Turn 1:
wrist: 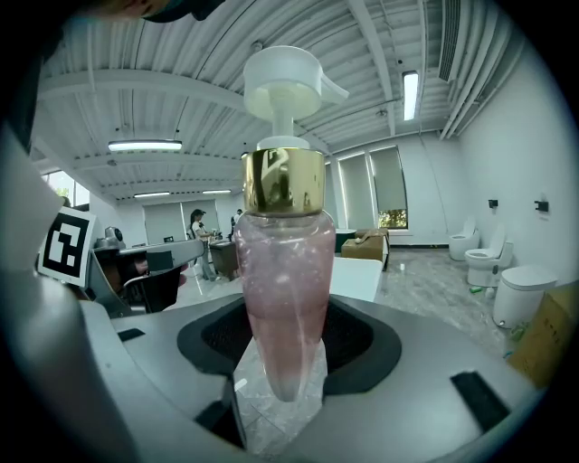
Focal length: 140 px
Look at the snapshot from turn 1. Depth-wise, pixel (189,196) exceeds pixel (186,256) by 4.64 m.
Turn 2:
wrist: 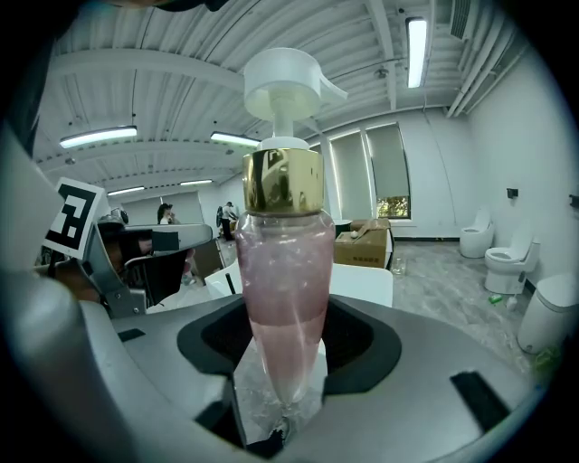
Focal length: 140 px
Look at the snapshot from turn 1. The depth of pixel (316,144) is 2.83 m.
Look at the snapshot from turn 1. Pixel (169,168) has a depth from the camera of 2.68 m.
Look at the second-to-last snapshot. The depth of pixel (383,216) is 3.11 m.
